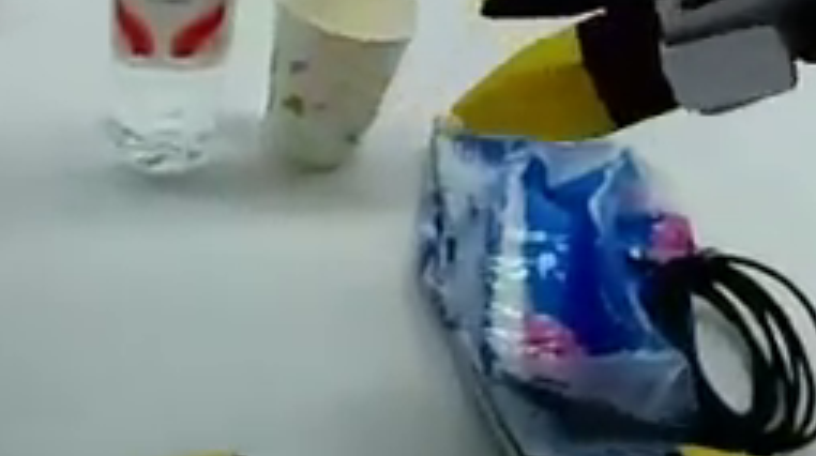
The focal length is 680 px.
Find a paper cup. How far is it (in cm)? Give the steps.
Position in the image: (338, 101)
Edges: (277, 44), (383, 90)
Size in pixels = sqrt((383 - 277)^2 + (90 - 44)^2) = 116 px
Physical size: about 5.1 cm
Depth = focal length * physical size / size in pixels = 680 * 5.1 / 116 = 29.9 cm
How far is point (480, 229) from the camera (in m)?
0.307
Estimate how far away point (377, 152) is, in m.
0.352
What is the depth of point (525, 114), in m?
0.190
